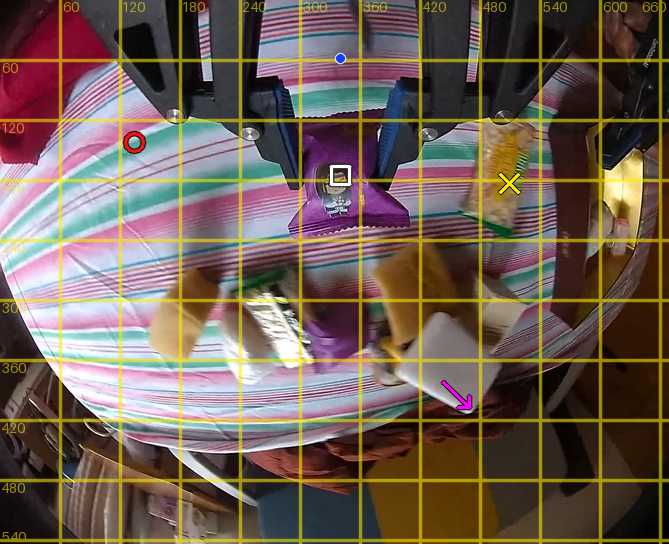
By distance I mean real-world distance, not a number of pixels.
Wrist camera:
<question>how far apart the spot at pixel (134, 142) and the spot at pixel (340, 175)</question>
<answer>approximately 7.0 in</answer>
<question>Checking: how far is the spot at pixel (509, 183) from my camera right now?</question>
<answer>approximately 6.7 in</answer>
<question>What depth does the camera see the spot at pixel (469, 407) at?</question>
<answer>approximately 6.8 in</answer>
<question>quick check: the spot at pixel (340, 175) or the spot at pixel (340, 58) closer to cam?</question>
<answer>the spot at pixel (340, 175)</answer>
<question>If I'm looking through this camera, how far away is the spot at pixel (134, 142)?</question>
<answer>approximately 5.6 in</answer>
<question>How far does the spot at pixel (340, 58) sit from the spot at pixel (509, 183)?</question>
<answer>approximately 6.4 in</answer>
